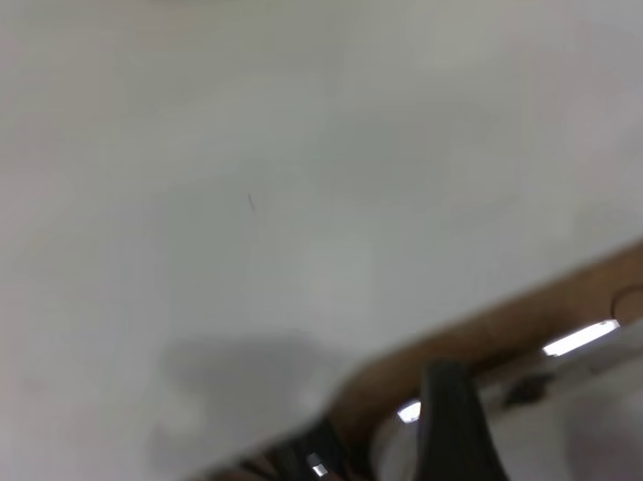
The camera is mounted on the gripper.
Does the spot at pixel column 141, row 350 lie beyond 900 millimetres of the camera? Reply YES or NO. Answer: NO
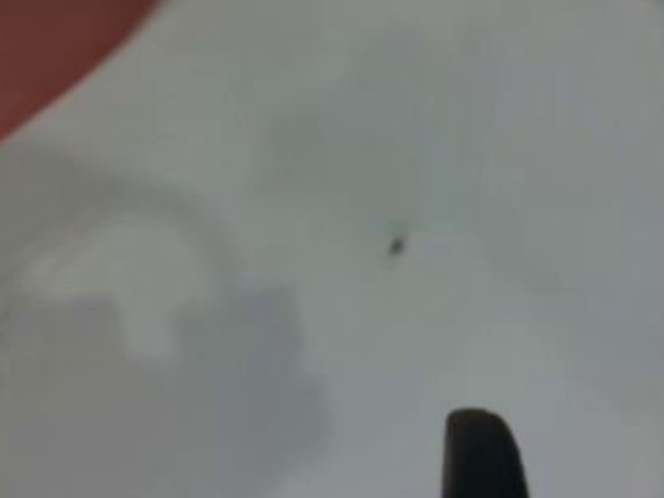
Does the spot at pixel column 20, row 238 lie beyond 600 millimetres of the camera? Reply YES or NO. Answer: NO
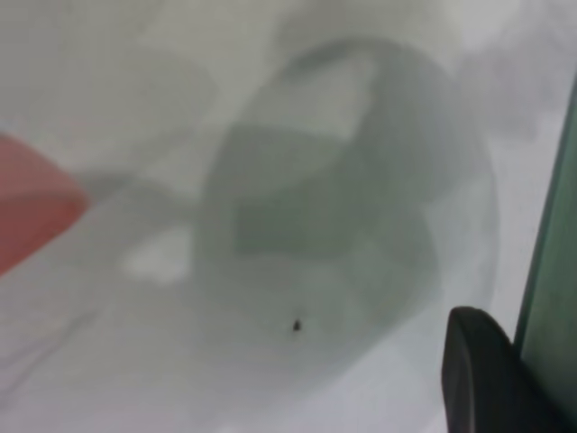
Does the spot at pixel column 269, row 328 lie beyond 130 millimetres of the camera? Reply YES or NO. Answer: YES
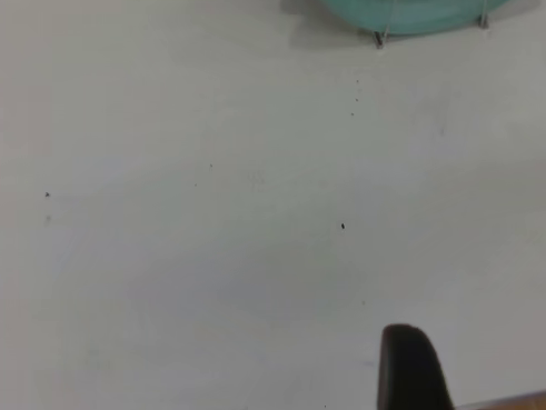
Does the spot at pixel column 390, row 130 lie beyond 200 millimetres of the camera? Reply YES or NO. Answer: YES
